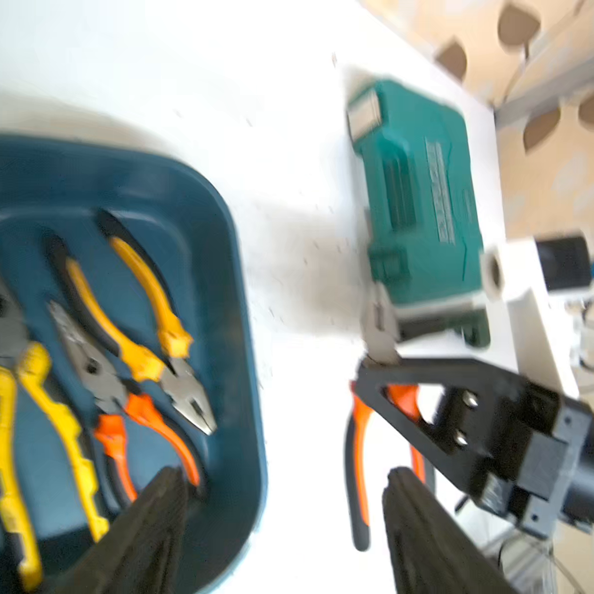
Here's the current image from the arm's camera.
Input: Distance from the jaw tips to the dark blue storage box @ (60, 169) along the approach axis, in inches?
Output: about 5.5 in
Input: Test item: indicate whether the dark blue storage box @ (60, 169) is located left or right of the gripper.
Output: left
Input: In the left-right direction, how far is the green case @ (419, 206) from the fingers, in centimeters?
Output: 15.1 cm to the right
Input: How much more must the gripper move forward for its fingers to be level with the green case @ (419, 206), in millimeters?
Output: about 317 mm
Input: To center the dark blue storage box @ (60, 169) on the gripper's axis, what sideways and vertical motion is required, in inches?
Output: 5.1 in to the left and 2.5 in up
